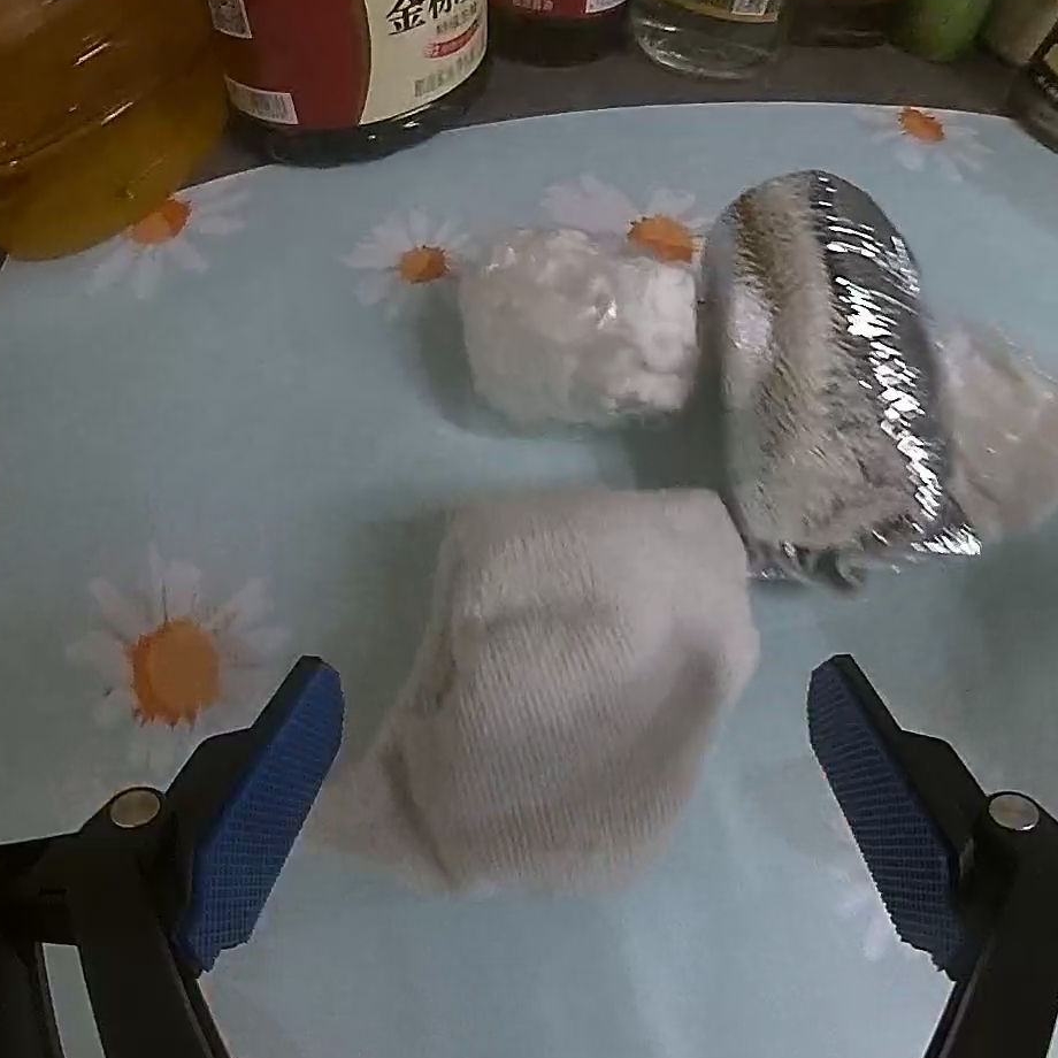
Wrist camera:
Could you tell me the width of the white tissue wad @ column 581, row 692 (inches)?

approximately 2.2 inches

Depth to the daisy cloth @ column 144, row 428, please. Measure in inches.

approximately 7.0 inches

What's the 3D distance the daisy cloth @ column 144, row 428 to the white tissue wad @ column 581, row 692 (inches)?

approximately 5.9 inches

